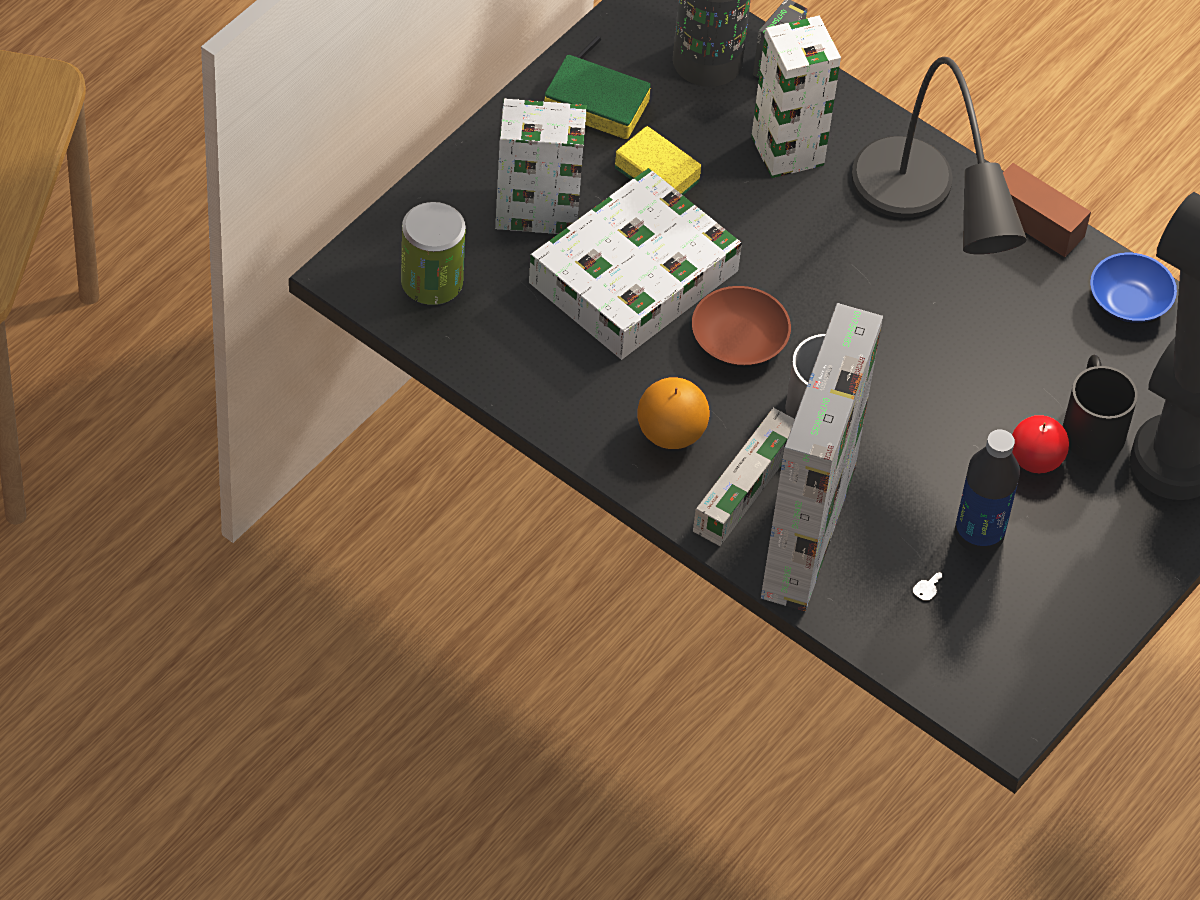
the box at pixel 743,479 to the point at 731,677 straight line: 0.7 m
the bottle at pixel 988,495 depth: 4.4 m
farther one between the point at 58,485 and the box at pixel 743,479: the point at 58,485
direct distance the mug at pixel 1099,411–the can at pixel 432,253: 0.8 m
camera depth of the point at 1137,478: 4.5 m
